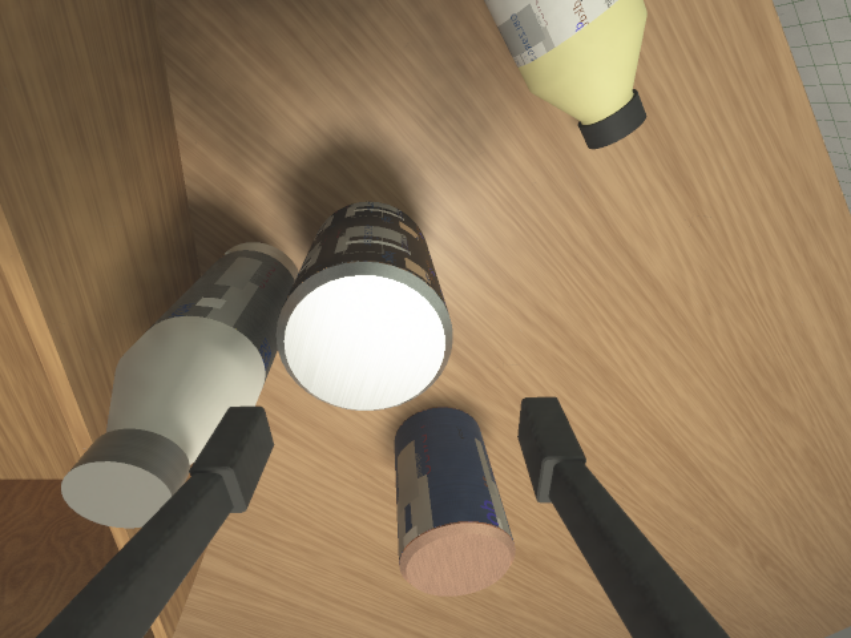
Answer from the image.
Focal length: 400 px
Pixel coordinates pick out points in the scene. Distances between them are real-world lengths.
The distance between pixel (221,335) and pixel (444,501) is 166 mm.
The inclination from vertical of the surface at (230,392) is 23 degrees.
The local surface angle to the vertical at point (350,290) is 90 degrees.
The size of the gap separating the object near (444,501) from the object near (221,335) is 128 mm.
